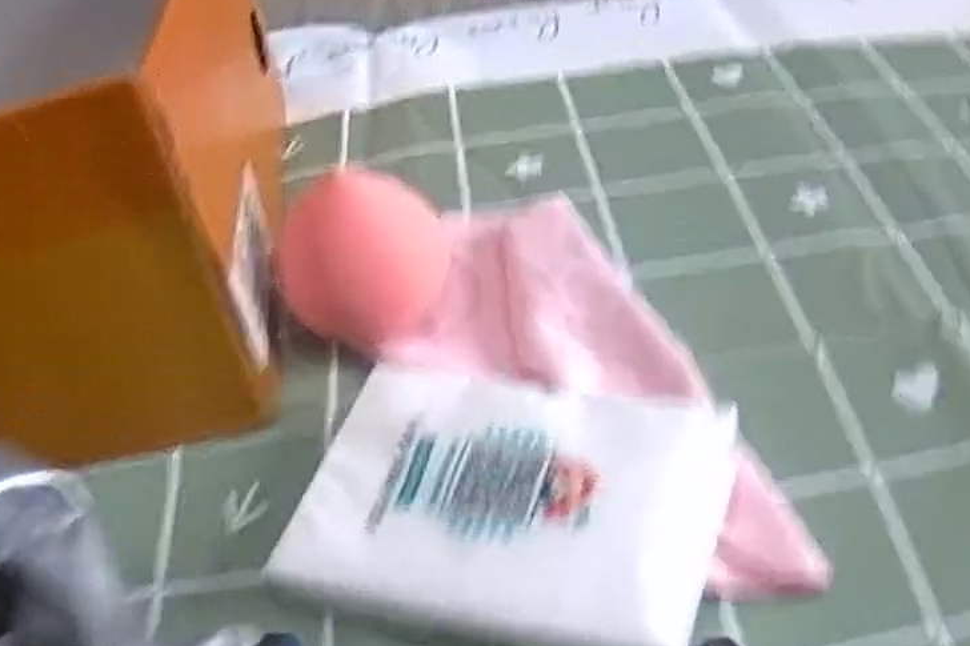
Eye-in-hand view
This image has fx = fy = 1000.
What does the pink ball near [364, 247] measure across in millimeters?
49 mm
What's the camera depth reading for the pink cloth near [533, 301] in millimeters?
291 mm
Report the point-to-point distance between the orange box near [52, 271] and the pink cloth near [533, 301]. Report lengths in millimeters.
136 mm
